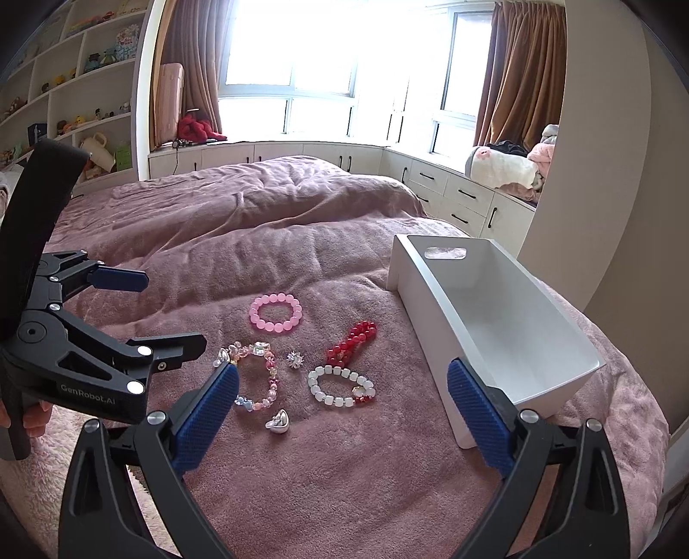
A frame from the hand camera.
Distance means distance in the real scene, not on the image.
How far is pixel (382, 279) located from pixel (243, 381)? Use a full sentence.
The real-world distance between pixel (382, 279) and pixel (243, 381) is approximately 28.0 centimetres.

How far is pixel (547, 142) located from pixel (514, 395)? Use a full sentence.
The real-world distance between pixel (547, 142) and pixel (514, 395) is approximately 142.8 centimetres.

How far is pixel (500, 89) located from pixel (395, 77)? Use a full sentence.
The real-world distance between pixel (500, 89) and pixel (395, 77) is approximately 137.9 centimetres.

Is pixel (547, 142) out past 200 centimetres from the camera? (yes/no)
No

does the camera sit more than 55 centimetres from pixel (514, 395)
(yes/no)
No

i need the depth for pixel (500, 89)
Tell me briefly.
Pixel (500, 89) appears at a camera distance of 126.9 centimetres.

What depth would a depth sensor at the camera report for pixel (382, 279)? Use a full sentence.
Seen from the camera, pixel (382, 279) lies at a depth of 44.7 centimetres.

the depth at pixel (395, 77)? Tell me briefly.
In camera coordinates, pixel (395, 77) has a depth of 218.9 centimetres.

